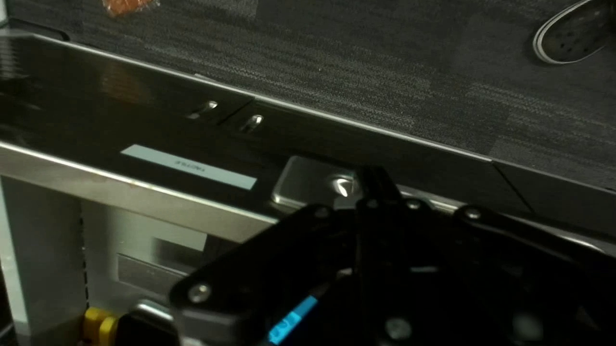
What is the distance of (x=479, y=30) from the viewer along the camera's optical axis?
28.99 inches

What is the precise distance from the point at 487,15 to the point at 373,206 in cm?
76.9

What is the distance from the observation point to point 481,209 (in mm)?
120

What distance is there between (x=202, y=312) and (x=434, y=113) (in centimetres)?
81.2

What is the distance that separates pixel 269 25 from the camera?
78.0 centimetres

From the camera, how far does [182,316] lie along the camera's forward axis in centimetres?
7.7

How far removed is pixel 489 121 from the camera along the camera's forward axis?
2.619 feet

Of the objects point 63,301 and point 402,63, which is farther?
point 402,63

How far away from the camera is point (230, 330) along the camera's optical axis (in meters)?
0.083

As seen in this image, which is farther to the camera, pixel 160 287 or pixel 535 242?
pixel 160 287

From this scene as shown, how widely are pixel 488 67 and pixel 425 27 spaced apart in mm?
164

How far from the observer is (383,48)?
2.524 feet

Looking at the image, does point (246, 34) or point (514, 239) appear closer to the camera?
point (514, 239)

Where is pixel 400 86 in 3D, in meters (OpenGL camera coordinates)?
(0.205, 0.198, -0.796)

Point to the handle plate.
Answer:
(313,180)

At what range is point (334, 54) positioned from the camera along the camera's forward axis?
2.579 feet

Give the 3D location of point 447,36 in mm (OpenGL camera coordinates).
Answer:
(291, 292, -748)
